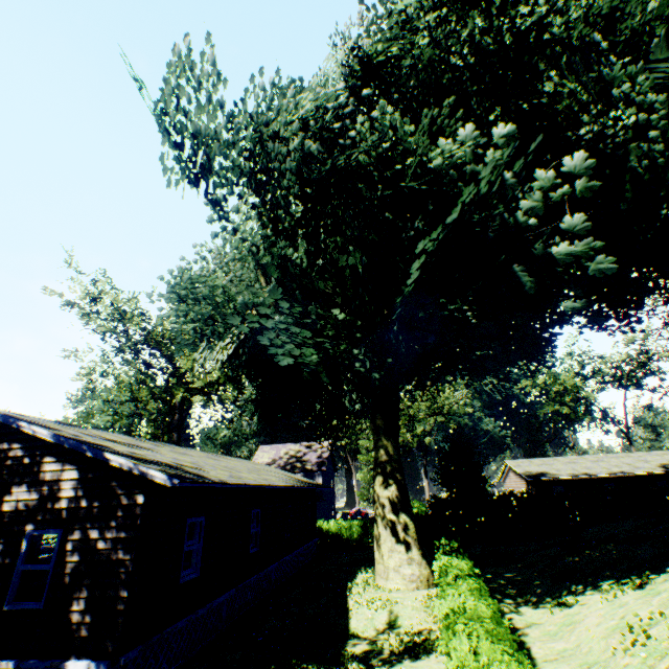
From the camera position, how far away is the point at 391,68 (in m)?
10.1

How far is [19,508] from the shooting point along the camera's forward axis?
8781mm

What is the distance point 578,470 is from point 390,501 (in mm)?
32534

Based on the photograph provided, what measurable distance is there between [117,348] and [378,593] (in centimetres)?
2672

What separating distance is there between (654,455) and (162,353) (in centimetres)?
5567

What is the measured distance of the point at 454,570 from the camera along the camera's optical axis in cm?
991

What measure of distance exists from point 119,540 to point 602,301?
25338 mm

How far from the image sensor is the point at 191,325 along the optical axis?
1609 cm

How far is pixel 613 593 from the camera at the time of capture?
31.0 ft

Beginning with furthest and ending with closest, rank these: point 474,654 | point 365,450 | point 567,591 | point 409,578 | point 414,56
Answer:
point 365,450 → point 409,578 → point 567,591 → point 414,56 → point 474,654

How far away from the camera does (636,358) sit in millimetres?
46938

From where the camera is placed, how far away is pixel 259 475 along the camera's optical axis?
16.1 meters

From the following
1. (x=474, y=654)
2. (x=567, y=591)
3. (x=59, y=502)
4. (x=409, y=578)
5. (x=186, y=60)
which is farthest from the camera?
(x=409, y=578)

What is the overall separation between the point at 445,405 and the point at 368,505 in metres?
36.2

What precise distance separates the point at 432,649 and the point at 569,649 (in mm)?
3334

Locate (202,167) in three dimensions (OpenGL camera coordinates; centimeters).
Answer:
(-399, 503, -1009)

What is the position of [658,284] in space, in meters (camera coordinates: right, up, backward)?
(16.20, 2.49, -16.75)

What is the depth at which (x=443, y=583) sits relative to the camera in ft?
27.9

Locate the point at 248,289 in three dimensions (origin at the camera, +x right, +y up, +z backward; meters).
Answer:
(-4.11, 2.17, -15.95)

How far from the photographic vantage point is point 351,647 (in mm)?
9609

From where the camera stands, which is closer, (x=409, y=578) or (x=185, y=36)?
(x=185, y=36)

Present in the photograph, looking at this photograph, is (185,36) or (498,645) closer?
(498,645)

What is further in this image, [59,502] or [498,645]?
[59,502]
